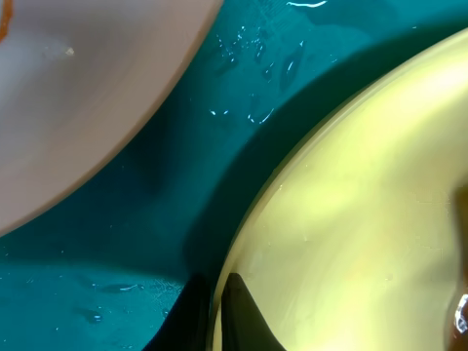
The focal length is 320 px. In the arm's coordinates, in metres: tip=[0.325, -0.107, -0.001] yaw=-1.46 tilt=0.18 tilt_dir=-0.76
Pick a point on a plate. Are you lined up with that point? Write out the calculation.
Plate: pixel (28, 106)
Where the gripper would land: (210, 280)
Offset right in the picture ~ -0.043 m
Offset up in the picture ~ 0.054 m
Picture right, in the arm's axes = (cos(yaw), sin(yaw)) = (cos(-1.46), sin(-1.46)) = (0.111, -0.994)
Picture up, in the arm's axes = (-sin(yaw), cos(yaw)) = (0.994, 0.111)
Move = offset right * picture right + offset up * picture up = -0.043 * (0.111, -0.994) + 0.054 * (0.994, 0.111) = (0.049, 0.049) m
Goal = tip + move = (0.325, -0.107) + (0.049, 0.049) = (0.374, -0.058) m
Length of the move = sqrt(0.049**2 + 0.049**2) = 0.069 m
Lined up (within 0.02 m)? 0.069 >= 0.02, so no
